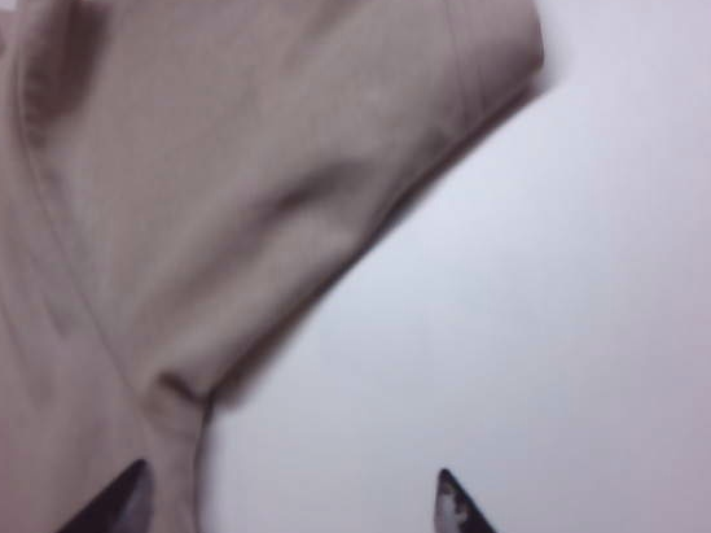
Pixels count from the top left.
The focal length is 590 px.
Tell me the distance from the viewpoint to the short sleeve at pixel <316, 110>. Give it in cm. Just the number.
21.2
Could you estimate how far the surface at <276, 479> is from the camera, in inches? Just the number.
7.5
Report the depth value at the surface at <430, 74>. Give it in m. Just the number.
0.196
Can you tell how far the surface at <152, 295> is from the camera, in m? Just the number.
0.226
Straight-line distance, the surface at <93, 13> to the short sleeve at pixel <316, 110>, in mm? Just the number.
125
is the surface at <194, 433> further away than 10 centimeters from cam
Yes.
